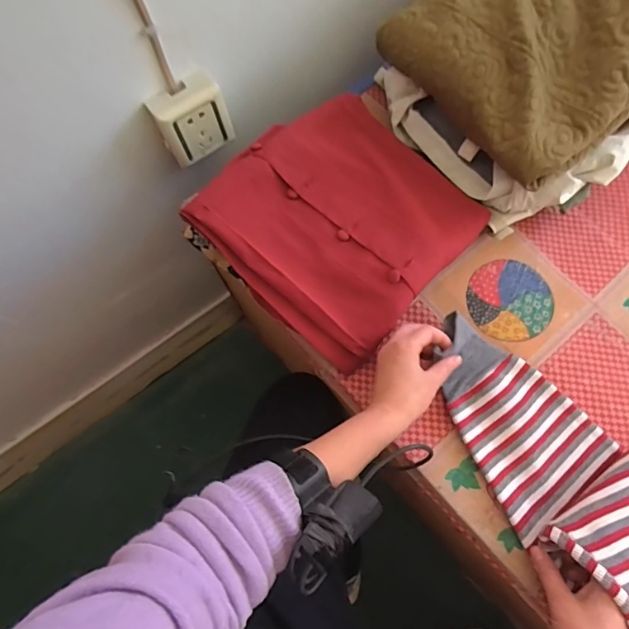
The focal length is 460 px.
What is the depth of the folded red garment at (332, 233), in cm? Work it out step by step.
Edges: (233, 158), (406, 313)
Actual size ~ 28.4 cm
Size in the image = sqrt((406 - 233)**2 + (313 - 158)**2) = 232 px
Distance = focal length * actual size / size in the image = 460 * 28.4 / 232 = 56.3 cm
